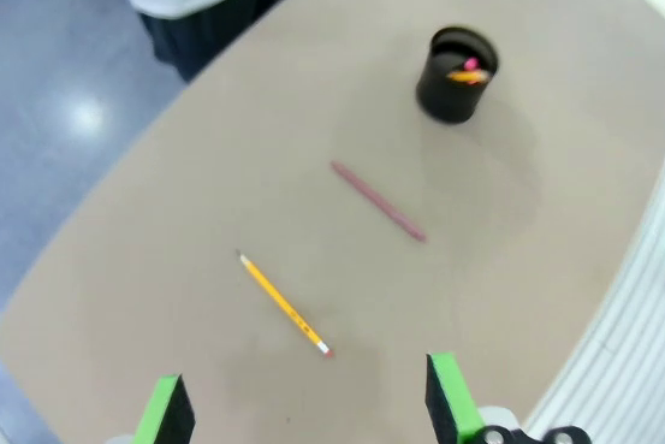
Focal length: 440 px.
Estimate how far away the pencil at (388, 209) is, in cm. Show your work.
True size ≈ 14.3 cm
Endpoints: (332, 161), (425, 240)
Size in pixels = √((425 − 332)² + (240 − 161)²) = 122 px
Depth = focal length × true size ÷ size in pixels = 440 × 14.3 ÷ 122 = 51.6 cm
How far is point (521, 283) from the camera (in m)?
0.47
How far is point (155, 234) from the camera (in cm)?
51.7
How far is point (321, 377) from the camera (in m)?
0.47
